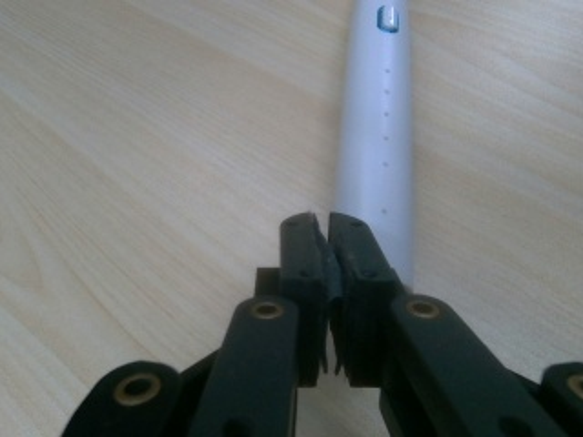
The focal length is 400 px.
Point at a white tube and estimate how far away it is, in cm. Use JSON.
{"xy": [374, 197], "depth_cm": 11.4}
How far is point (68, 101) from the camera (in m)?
0.190
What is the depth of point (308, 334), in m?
0.076
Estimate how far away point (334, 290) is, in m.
0.081
